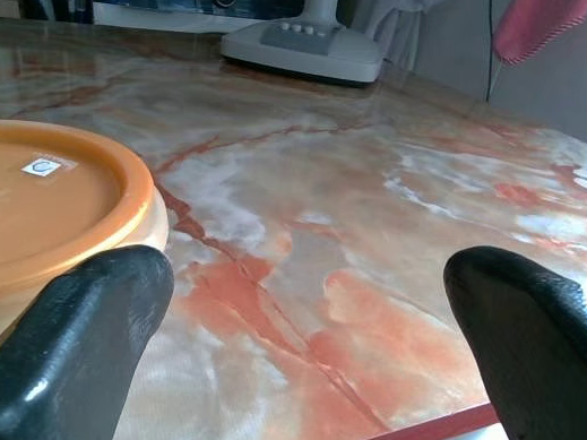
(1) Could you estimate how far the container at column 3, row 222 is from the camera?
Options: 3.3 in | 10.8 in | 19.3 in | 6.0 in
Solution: 6.0 in
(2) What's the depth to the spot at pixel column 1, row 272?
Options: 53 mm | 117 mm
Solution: 117 mm
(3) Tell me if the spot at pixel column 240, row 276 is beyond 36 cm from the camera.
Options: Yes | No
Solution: No
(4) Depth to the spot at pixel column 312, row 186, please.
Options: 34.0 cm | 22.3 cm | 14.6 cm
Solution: 34.0 cm
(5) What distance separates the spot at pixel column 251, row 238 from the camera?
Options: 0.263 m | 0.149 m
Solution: 0.263 m
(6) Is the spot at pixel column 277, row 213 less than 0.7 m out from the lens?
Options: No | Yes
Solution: Yes
